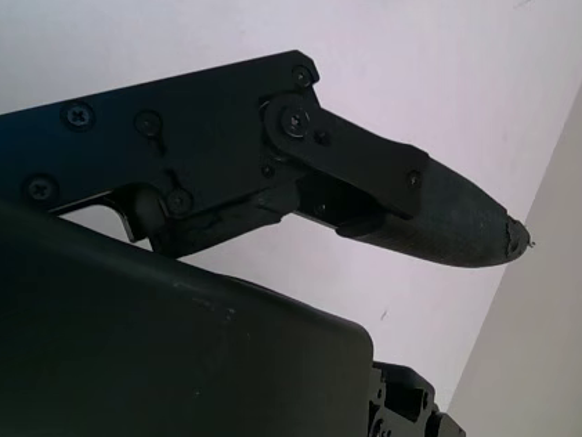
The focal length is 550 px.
Q1. Pixel <541, 15> is how far from the camera, in cm? Format: JSON
A1. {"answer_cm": 51}

Q2. Pixel <440, 3> is how far from the camera, in cm? Format: JSON
A2. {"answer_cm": 38}

Q3. Pixel <156, 210> is how far from the camera, in cm? Format: JSON
A3. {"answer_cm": 8}

